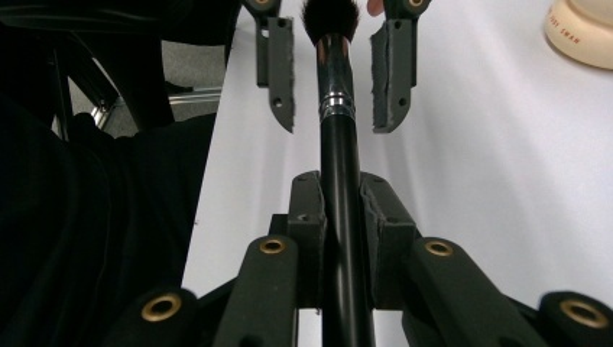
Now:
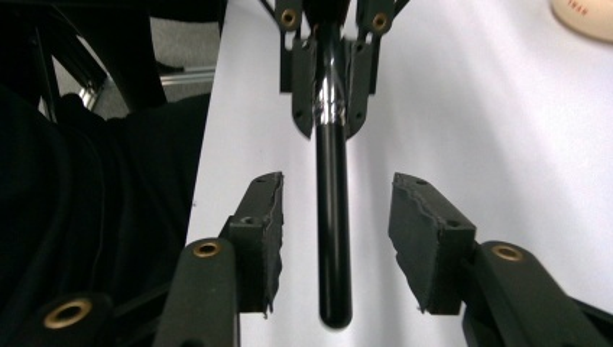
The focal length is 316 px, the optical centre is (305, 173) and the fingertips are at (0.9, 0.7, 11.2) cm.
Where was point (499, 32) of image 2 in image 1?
[495, 58]
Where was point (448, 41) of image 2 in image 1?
[446, 66]
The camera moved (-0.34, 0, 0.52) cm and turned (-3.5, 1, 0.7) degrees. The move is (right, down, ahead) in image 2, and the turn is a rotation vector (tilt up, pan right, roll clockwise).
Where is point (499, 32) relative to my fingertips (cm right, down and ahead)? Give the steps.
In image 1: (495, 58)
Lens distortion: small
With the camera's turn undone = (495, 58) rotated by (3.5, -1, -0.7) degrees = (491, 35)
Disparity in x = 491 - 499 = -8 px, too small to triangulate
Depth: about 27.1 cm
Right of the camera: about 16.8 cm
Down from the camera: about -12.2 cm
From the fingertips = (right, down, depth) - fingertips = (16.8, -12.2, 27.1) - (0.9, 0.7, 11.2) = (15.9, -12.9, 15.9) cm
Is that point where the fingertips would close? no
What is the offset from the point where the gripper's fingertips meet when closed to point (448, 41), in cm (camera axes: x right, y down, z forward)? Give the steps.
In image 1: (446, 66)
Lens distortion: small
With the camera's turn undone = (446, 66) rotated by (3.5, -1, -0.7) degrees = (441, 43)
Disparity in x = 441 - 448 = -7 px, too small to triangulate
Depth: about 27.0 cm
Right of the camera = (x - centre x) * depth / focal length = (448 - 305) * 27.0 / 316 = 12.2 cm
Down from the camera = (y - centre y) * depth / focal length = (41 - 173) * 27.0 / 316 = -11.3 cm
From the fingertips = (right, down, depth) - fingertips = (12.2, -11.3, 27.0) - (0.9, 0.7, 11.2) = (11.3, -12.0, 15.8) cm
Is that point where the fingertips would close? no
